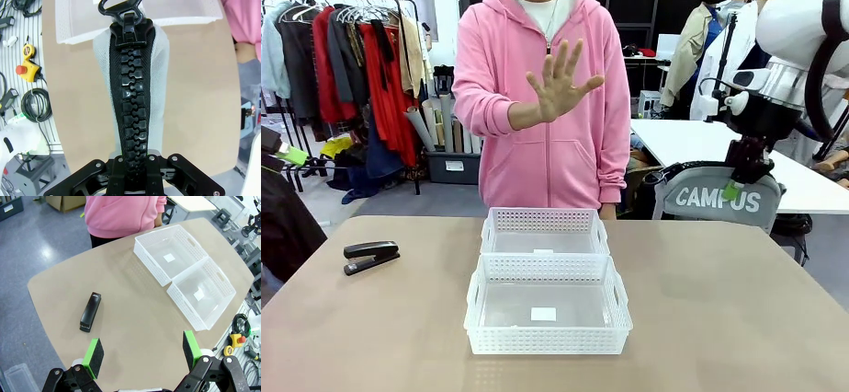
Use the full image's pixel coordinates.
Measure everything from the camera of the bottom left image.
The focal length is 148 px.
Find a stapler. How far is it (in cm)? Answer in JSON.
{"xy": [90, 311], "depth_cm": 40.2}
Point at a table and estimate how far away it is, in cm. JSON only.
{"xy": [134, 311], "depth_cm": 49.2}
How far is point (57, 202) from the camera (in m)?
1.653
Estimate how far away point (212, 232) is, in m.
0.859
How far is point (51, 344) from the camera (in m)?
1.136
